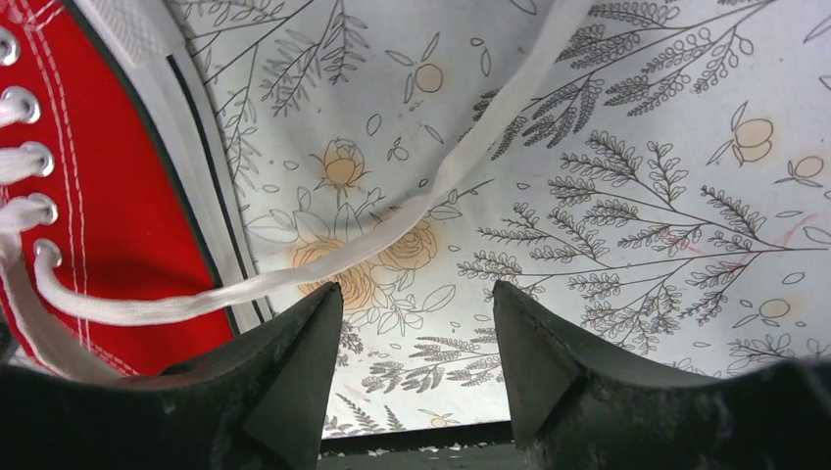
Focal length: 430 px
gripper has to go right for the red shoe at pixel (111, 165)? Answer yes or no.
no
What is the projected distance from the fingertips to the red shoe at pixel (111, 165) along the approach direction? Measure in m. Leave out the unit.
0.022
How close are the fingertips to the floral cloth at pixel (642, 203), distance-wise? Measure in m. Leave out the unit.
0.083
